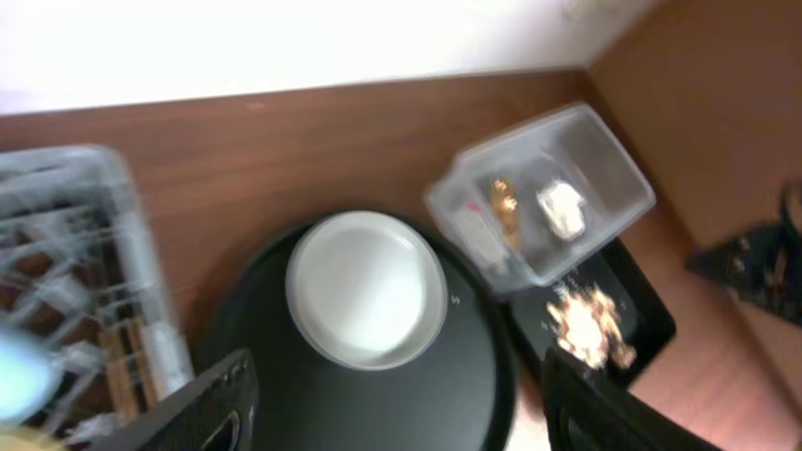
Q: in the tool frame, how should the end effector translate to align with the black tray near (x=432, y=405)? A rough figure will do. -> Right: 35 mm, down: 314 mm
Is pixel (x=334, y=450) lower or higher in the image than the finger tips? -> Lower
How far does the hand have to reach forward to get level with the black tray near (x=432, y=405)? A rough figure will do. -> Approximately 254 mm
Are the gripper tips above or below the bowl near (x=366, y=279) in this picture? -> Below
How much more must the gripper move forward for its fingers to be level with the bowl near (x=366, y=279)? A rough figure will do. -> Approximately 337 mm
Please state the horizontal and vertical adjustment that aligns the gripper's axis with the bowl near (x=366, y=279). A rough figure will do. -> Left: 42 mm, down: 200 mm
